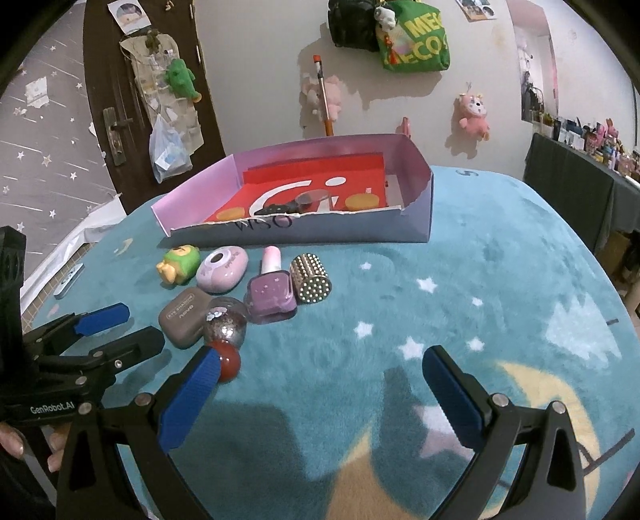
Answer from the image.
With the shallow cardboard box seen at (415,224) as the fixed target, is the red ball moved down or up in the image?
up
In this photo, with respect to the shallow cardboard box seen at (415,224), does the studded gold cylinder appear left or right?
left
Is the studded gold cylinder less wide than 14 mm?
no
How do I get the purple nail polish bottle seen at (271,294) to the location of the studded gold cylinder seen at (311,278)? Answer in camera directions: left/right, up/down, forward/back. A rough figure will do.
right 28 mm, then up 11 mm, then forward 2 mm
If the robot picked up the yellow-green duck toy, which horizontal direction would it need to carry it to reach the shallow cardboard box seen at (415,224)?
right
